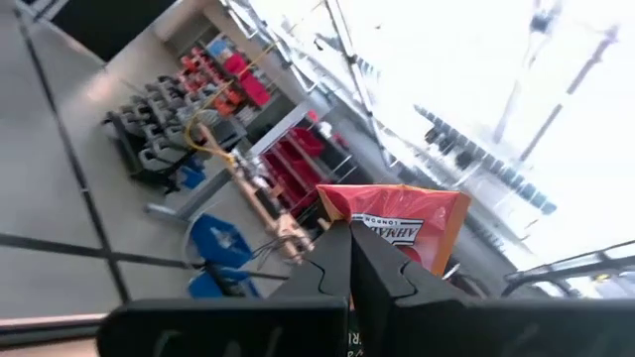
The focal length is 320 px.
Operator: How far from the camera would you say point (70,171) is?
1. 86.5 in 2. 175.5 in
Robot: 1.
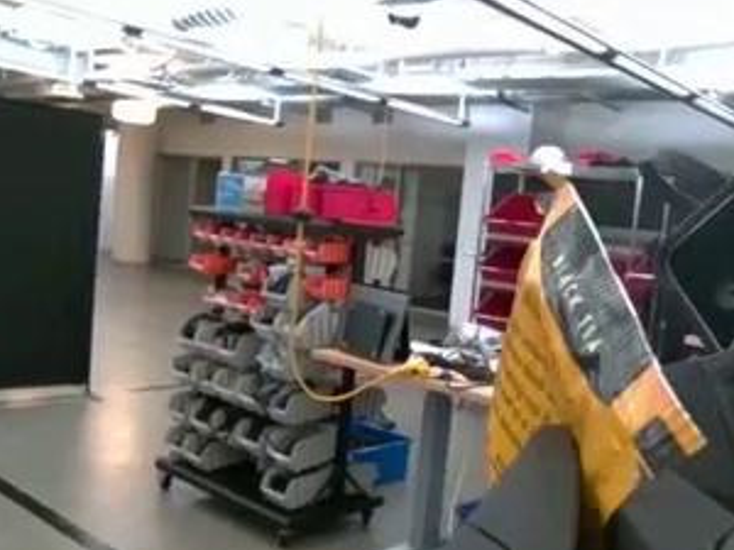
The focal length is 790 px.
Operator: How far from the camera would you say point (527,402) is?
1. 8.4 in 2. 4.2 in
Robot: 2.
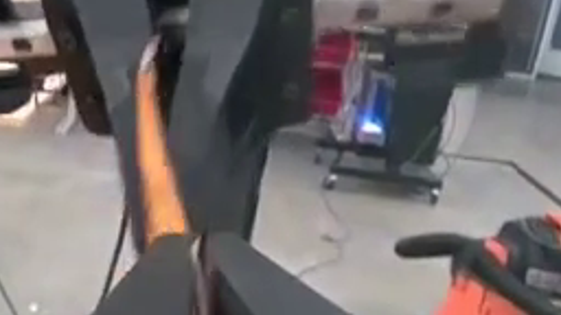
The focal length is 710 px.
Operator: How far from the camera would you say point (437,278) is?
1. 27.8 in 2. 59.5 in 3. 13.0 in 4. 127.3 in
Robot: 4.
